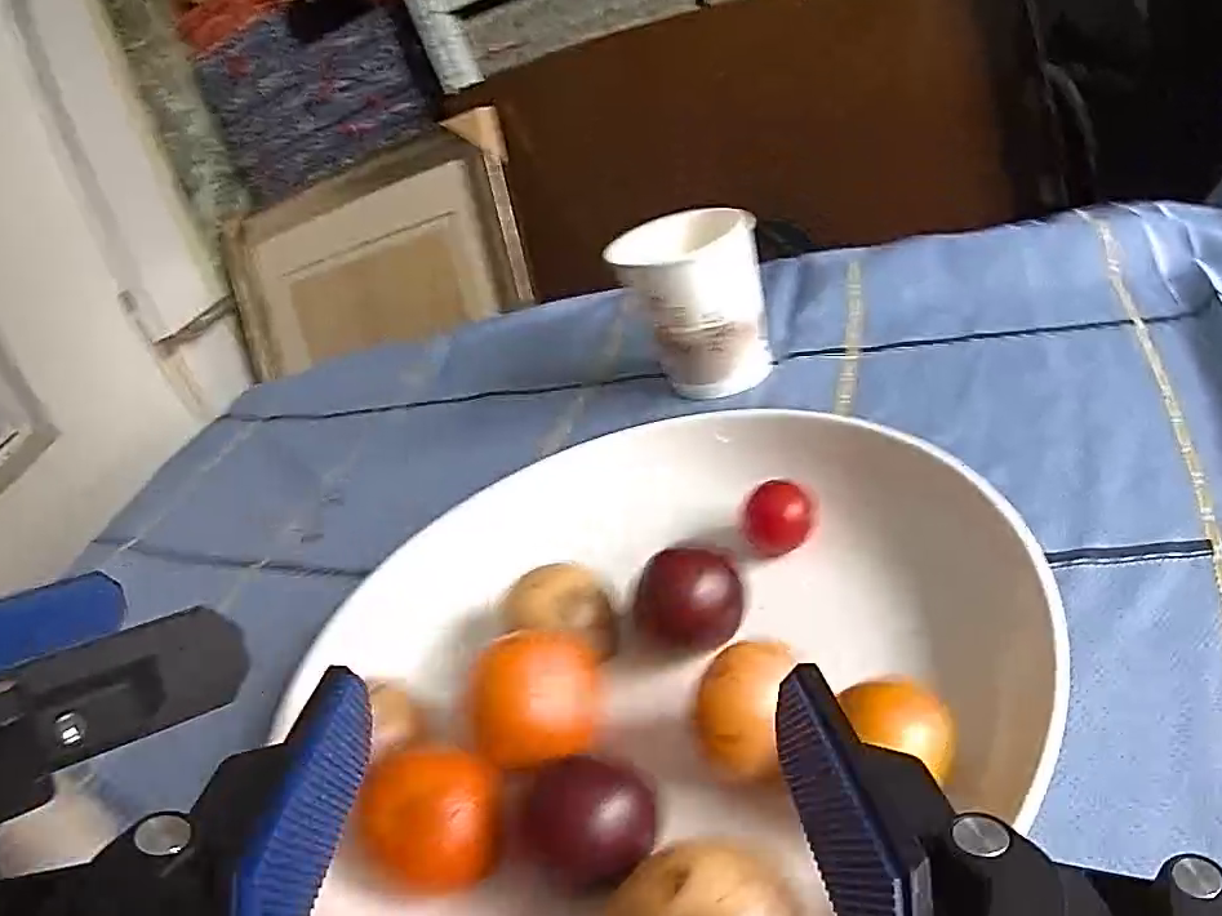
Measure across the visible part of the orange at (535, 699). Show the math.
Real size ≈ 3.8 cm
Edges: (469, 699), (601, 699)
Size in pixels = 601 - 469 = 132 px
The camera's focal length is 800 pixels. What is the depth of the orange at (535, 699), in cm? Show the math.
Distance from the camera = focal length · real size / size in pixels = 800 · 3.8 / 132 = 23.0 cm
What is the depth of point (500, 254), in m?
1.278
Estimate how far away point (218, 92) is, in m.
1.445
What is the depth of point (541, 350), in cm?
53.2
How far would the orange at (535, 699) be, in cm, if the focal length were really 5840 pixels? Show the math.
Distance from the camera = focal length · real size / size in pixels = 5840 · 3.8 / 132 = 168.1 cm
